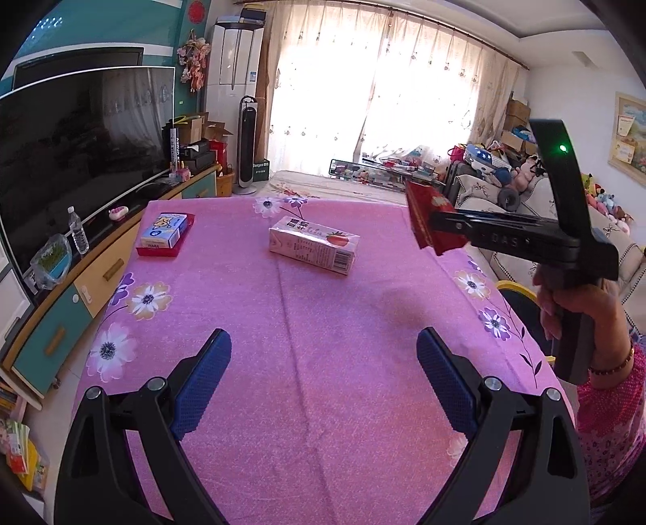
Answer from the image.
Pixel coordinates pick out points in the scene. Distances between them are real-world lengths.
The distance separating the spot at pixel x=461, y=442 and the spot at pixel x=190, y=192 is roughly 75 in.
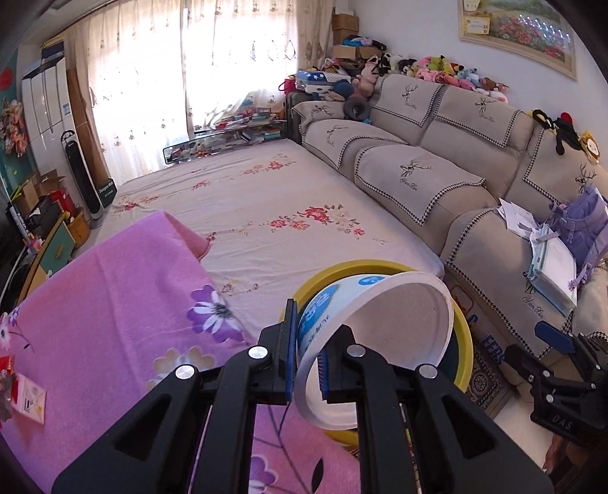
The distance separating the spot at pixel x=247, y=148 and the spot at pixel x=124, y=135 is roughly 55 in.
